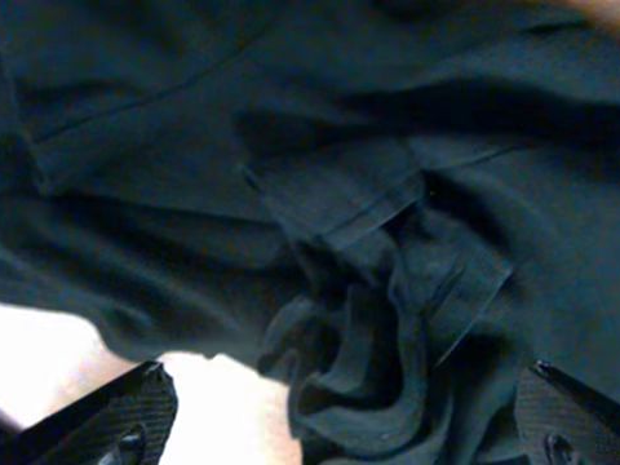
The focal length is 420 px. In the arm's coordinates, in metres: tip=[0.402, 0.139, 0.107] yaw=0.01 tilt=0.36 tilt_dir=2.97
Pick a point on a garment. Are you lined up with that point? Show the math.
Garment: at (394, 198)
Going straight down, the gripper lands at: (417, 250)
Gap right in the image ≈ -0.009 m
Gap up in the image ≈ 0.021 m
Image right, in the arm's axes = (cos(yaw), sin(yaw)) = (cos(0.01), sin(0.01)) = (1.000, 0.010)
Image up, in the arm's axes = (-sin(yaw), cos(yaw)) = (-0.010, 1.000)
Move = gap right · image right + gap up · image up = -0.009 · (1.000, 0.010) + 0.021 · (-0.010, 1.000) = (-0.009, 0.021) m
Goal = tip + move = (0.402, 0.139) + (-0.009, 0.021) = (0.393, 0.160) m
Distance to move = √((-0.009)² + 0.021²) = 0.023 m
Lined up (within 0.02 m)? 0.023 ≥ 0.02, so no
